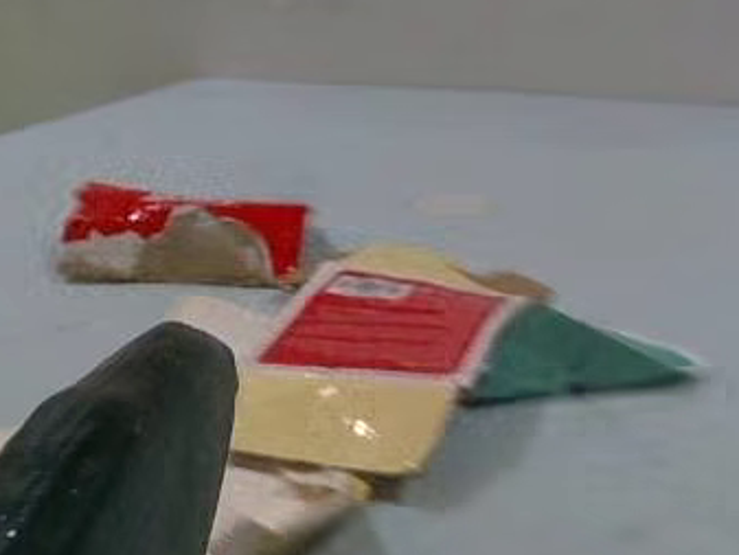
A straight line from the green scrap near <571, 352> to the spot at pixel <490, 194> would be 10.1 in long.
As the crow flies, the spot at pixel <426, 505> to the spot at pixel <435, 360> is 2.1 in.
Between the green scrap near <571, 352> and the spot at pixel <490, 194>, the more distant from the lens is the spot at pixel <490, 194>.
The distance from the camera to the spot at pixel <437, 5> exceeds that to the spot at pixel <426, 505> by 25.6 in.
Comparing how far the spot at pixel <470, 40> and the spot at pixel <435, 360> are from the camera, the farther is the spot at pixel <470, 40>.
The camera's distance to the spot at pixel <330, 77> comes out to 37.4 in.
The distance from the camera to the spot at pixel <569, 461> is 10.7 in.
